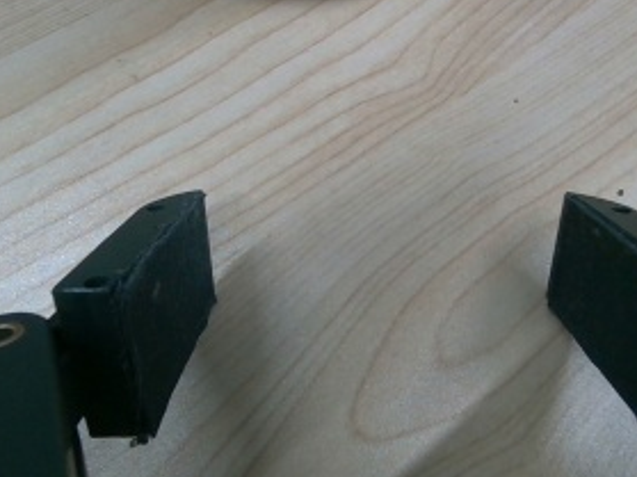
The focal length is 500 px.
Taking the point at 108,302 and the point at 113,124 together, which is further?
the point at 113,124

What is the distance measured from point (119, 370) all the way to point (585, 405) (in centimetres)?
8.3

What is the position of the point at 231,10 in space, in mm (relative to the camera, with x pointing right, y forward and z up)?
(-24, 140, 64)

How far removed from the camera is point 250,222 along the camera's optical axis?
0.113m

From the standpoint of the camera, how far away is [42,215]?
0.377 ft

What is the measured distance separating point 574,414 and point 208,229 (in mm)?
85

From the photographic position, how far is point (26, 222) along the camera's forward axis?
0.375 feet

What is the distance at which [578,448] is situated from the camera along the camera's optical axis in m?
0.089

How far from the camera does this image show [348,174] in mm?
117

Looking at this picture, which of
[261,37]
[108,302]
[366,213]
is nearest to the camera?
[108,302]

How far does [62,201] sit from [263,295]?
0.170ft

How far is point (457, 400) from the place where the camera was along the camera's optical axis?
94 millimetres

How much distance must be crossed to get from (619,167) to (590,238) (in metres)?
0.051

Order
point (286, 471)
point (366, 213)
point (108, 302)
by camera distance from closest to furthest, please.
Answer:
point (108, 302), point (286, 471), point (366, 213)

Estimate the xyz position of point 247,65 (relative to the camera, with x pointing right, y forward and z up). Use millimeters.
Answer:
(-18, 131, 46)

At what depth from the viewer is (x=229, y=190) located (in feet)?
0.381

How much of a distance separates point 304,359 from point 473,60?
0.294ft

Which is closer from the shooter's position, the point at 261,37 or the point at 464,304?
the point at 464,304

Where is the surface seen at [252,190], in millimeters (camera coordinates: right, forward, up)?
(-15, 116, 11)

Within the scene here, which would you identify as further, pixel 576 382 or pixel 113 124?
pixel 113 124

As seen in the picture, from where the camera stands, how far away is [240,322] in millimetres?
103

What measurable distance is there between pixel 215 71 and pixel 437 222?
7.0 centimetres

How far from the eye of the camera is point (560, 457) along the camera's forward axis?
0.291 feet
